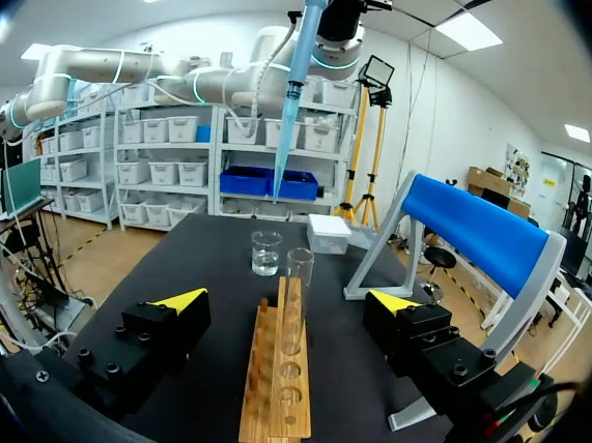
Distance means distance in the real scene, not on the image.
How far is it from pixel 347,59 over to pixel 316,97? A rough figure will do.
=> Approx. 1.6 meters.
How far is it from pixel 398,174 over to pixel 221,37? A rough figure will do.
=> Approx. 2.7 meters.
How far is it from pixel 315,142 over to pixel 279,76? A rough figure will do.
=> Approx. 1.4 meters.
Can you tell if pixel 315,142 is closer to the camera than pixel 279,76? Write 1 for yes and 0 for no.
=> 0
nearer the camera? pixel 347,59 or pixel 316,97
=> Pixel 347,59.
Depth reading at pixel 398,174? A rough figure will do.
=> Approx. 2.4 meters.
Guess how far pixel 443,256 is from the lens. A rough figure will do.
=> Approx. 1.5 meters.
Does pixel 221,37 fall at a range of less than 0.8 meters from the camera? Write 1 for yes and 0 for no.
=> 0
